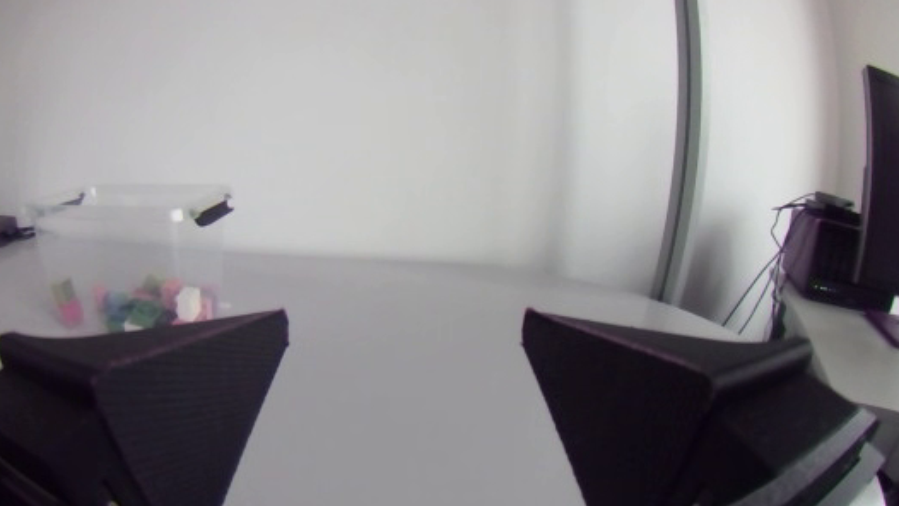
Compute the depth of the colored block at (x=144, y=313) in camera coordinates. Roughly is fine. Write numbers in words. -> Thirty-eight centimetres
